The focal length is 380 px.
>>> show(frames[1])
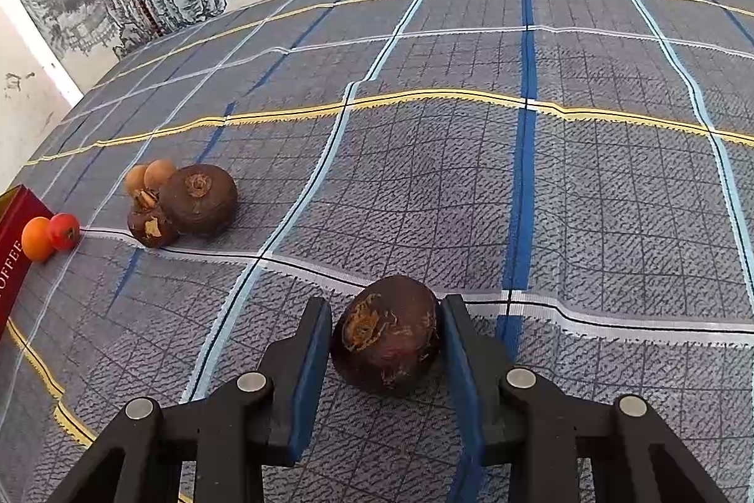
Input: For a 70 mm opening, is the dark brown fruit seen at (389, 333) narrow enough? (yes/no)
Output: Yes.
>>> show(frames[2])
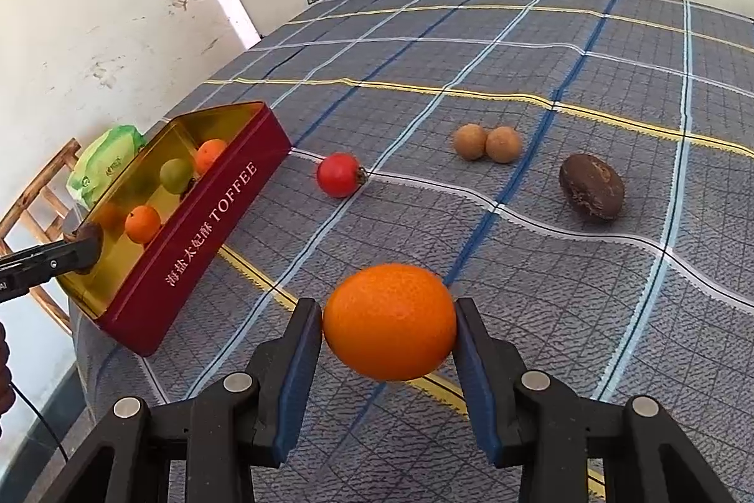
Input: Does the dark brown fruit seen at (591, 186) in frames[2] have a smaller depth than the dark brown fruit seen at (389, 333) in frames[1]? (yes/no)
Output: No.
